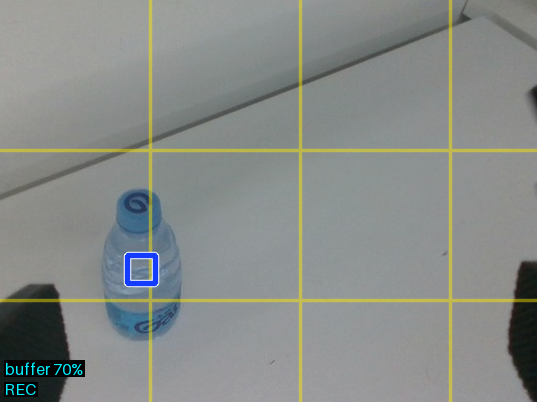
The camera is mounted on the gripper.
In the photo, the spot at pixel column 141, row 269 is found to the left of the gripper.
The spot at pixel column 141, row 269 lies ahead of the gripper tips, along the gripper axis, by 29.3 centimeters.
